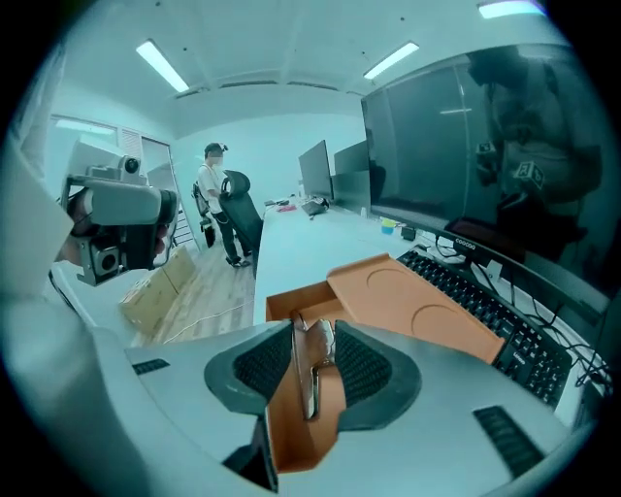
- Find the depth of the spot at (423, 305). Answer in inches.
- About 6.5 inches.
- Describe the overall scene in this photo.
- This is a wide fisheye view of an office-like room with a long white desk holding monitors, a keyboard and an orange-brown container. A gripper with dark jaws is in the foreground, holding something shiny. Someone in a cap stands near a dark chair in the background, under bright ceiling lights.
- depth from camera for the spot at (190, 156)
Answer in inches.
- Roughly 86.4 inches.
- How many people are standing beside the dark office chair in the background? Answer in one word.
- One
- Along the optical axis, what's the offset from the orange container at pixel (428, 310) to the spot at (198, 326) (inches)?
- Just about 36.0 inches.
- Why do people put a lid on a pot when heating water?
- To trap heat so it boils faster.
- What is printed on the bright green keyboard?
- The keyboard is black, not green.
